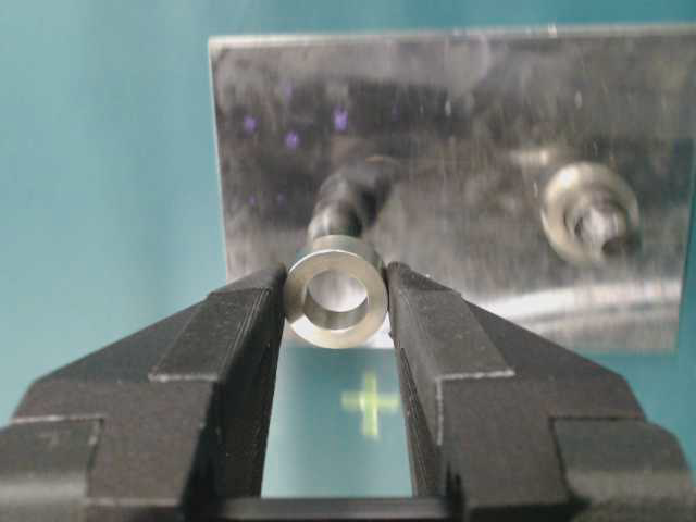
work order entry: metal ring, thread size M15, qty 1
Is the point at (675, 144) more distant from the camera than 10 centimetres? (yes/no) Yes
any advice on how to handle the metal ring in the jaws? keep a steady grip on its outer sides so it doesn't slip or tilt.
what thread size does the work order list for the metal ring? M15
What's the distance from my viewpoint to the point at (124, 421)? 8.1 centimetres.
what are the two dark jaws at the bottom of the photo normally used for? gripping and holding parts
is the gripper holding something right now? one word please yes
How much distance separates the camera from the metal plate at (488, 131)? The camera is 22.1 centimetres from the metal plate at (488, 131).
